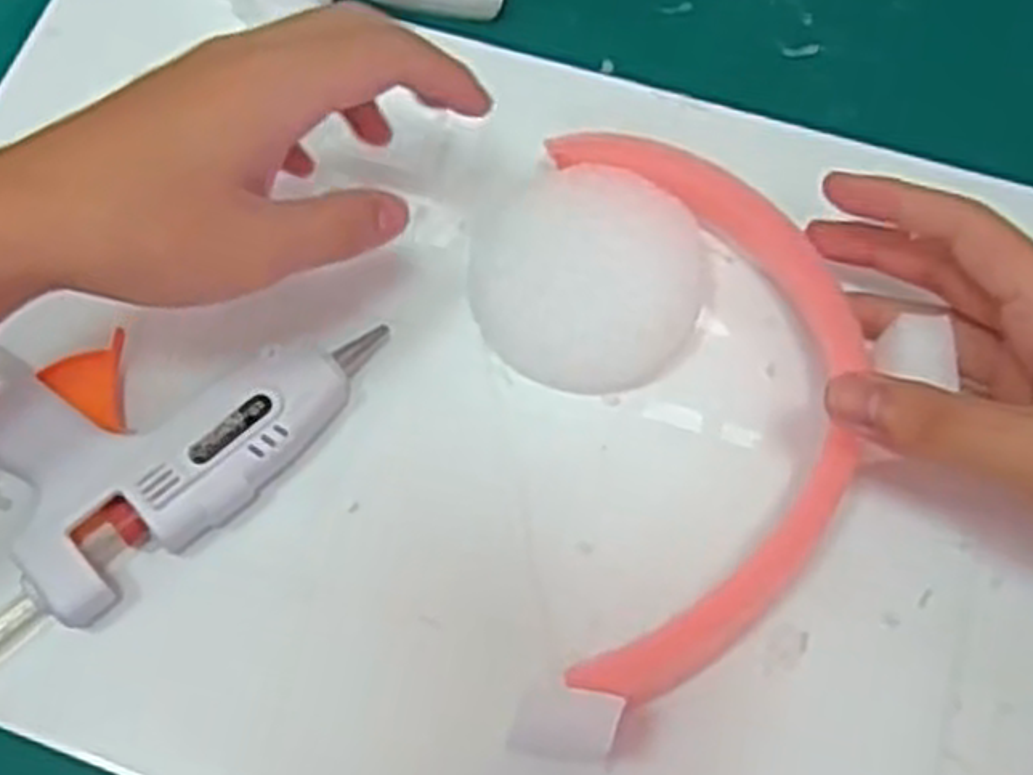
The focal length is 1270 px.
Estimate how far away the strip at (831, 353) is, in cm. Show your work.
Opposite edges: (619, 135), (637, 707)
True span ≈ 18.7 cm
Span in pixels = sqrt((637 - 619)^2 + (707 - 135)^2) = 572 px
Distance = focal length * true span / span in pixels = 1270 * 18.7 / 572 = 41.5 cm
